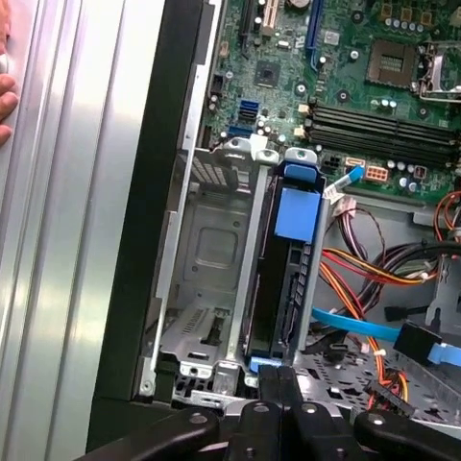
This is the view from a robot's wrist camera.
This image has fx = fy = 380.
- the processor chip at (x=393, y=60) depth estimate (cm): 34.5
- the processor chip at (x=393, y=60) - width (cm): 4.0
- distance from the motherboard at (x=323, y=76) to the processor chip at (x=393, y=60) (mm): 67
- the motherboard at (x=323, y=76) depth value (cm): 34.3
